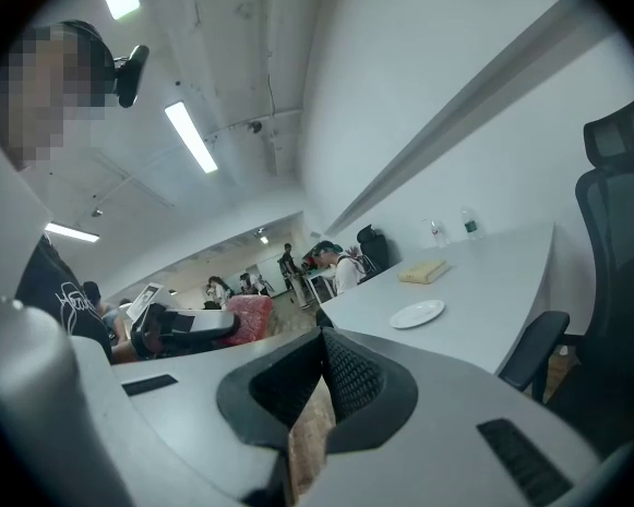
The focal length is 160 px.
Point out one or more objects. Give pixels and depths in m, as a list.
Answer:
- plate [417, 315]: 0.435 m

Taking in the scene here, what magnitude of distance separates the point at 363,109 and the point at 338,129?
45.0 centimetres

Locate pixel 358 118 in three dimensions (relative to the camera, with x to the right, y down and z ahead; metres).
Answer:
(0.327, -1.107, 1.091)

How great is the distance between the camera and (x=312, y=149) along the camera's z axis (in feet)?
7.004

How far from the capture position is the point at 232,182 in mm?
3096

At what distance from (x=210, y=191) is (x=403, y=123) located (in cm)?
358.1

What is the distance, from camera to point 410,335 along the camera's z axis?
372 millimetres

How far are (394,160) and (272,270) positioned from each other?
4236mm

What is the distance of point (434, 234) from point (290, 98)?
2.297 m

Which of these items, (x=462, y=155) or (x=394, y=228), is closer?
(x=462, y=155)

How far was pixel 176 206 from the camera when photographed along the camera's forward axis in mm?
2832

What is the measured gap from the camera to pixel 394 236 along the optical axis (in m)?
1.549

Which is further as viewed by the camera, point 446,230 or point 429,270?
point 446,230

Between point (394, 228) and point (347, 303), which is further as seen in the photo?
point (394, 228)

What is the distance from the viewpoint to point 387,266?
1599 mm

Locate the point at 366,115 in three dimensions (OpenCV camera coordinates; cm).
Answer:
(36.5, -106.5, 100.4)

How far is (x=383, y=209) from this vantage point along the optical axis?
1.552 metres

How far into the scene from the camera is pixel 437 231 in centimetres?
98.5
